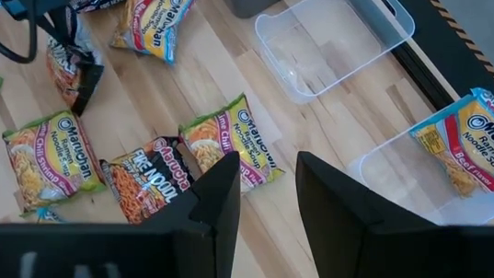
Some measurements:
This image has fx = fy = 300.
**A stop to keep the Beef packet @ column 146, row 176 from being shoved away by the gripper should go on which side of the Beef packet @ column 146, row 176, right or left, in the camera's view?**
Left

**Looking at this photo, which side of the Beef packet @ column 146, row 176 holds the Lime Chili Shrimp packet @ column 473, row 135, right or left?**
Right

